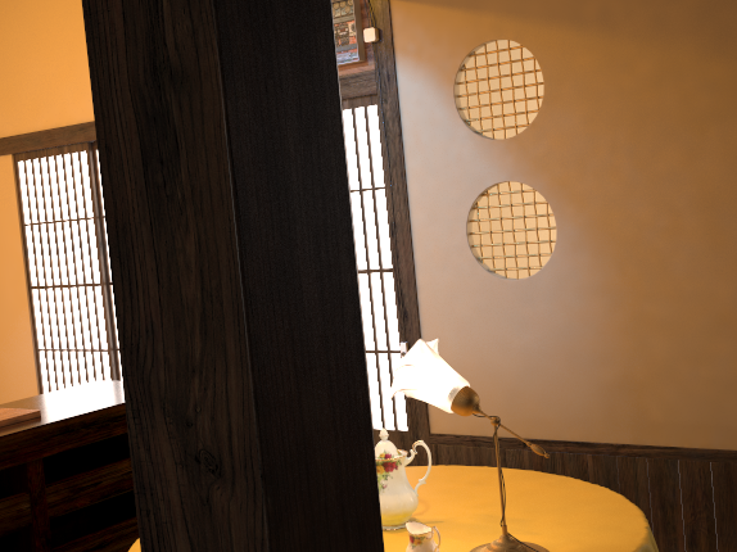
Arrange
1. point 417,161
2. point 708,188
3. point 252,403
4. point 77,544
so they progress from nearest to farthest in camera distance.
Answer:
point 252,403
point 77,544
point 708,188
point 417,161

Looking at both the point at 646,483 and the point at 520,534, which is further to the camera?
the point at 646,483

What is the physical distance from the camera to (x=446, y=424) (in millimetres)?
5169

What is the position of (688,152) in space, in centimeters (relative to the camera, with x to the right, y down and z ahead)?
(121, -47, 442)

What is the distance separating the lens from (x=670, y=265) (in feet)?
14.8

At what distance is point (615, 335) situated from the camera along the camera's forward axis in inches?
184

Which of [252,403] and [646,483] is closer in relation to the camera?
[252,403]

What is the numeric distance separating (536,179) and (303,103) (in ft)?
13.8

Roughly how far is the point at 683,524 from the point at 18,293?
4100 mm

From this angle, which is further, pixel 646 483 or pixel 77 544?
pixel 646 483

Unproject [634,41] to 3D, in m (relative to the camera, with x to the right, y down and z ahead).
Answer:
(1.03, -0.91, 4.49)

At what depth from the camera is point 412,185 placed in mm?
5125

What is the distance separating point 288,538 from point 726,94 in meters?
4.01

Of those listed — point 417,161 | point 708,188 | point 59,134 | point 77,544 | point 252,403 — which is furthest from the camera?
point 59,134

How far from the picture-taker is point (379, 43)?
5.13 m

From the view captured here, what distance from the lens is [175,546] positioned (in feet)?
2.20

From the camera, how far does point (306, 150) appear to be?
669 millimetres

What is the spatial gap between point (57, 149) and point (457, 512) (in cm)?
422

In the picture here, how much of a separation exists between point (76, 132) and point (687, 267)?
11.5ft

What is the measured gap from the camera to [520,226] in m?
6.23

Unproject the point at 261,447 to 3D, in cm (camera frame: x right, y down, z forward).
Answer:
(-6, 9, 63)

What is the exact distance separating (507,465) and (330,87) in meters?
4.46

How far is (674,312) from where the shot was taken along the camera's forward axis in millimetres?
4525
